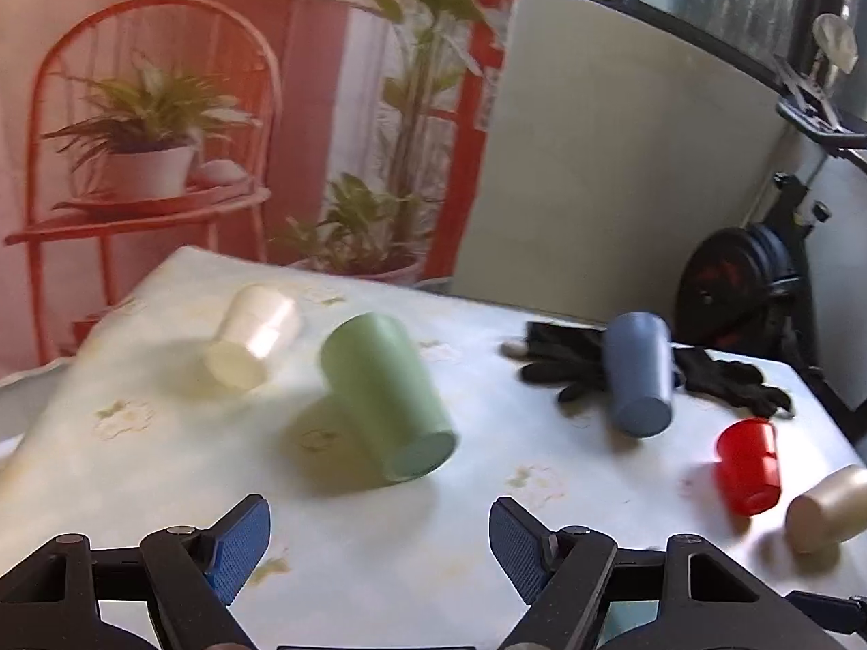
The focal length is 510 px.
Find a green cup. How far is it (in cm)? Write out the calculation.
Pixel: (377, 375)
Edges: (346, 321), (430, 471)
Span in pixels = √((430 − 346)² + (471 − 321)²) = 172 px
Physical span ≈ 11.4 cm
Distance from the camera = focal length × physical span / span in pixels = 510 × 11.4 / 172 = 33.8 cm
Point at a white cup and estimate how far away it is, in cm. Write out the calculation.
Pixel: (259, 326)
Edges: (228, 385), (278, 291)
Span in pixels = √((278 − 228)² + (385 − 291)²) = 106 px
Physical span ≈ 8.0 cm
Distance from the camera = focal length × physical span / span in pixels = 510 × 8.0 / 106 = 38.5 cm
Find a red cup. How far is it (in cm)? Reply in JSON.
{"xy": [748, 477], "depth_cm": 32.4}
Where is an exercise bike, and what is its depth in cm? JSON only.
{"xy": [745, 286], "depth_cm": 103.2}
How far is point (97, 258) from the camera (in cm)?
70.2
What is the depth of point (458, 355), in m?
0.451
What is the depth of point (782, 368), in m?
0.569
